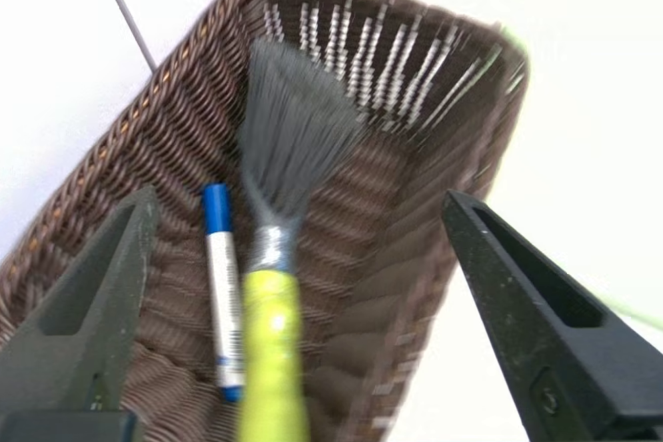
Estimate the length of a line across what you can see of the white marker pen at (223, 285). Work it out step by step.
Real size ≈ 14.5 cm
Endpoints: (215, 185), (233, 403)
Size in the image = √((233 - 215)² + (403 - 185)²) = 219 px
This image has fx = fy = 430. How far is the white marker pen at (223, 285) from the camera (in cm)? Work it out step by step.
Distance from the camera = focal length · real size / size in the image = 430 · 14.5 / 219 = 28.5 cm
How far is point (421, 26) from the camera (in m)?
0.269
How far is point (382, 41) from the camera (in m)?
0.288
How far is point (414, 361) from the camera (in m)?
0.186
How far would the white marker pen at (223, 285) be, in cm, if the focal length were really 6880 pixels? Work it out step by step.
Distance from the camera = focal length · real size / size in the image = 6880 · 14.5 / 219 = 455.5 cm
